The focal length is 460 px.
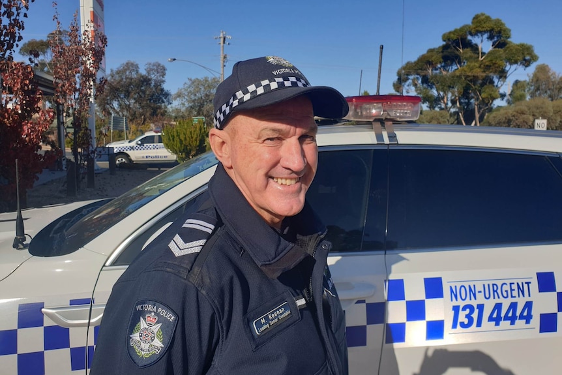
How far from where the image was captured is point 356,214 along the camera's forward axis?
7.14 ft

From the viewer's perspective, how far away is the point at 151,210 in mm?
2041

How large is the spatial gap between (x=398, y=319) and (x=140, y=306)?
4.42 ft

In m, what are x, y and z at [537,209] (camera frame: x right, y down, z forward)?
(1.24, 0.10, 2.23)

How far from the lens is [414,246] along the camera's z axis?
2121 millimetres

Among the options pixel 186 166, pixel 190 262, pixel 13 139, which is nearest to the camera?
pixel 190 262

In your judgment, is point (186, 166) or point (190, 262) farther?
point (186, 166)

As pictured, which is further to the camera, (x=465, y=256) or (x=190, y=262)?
(x=465, y=256)

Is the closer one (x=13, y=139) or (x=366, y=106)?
(x=366, y=106)

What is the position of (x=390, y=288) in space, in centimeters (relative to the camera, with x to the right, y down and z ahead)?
(47, 44, 200)

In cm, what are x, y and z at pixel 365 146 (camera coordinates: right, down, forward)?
(41, -20, 226)

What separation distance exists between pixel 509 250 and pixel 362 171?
0.76 meters

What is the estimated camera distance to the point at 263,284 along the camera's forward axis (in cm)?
113

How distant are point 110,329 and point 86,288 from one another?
1.00m

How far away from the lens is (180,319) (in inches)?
37.4

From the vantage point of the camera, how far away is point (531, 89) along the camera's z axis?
1695 inches

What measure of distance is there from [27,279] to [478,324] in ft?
6.32

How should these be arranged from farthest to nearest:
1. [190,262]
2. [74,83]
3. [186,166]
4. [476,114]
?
1. [476,114]
2. [74,83]
3. [186,166]
4. [190,262]

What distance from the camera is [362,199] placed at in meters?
2.20

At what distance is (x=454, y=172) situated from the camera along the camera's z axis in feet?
7.36

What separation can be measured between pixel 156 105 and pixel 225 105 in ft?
131

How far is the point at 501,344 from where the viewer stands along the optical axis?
204 cm

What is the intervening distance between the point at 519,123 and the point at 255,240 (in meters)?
33.8
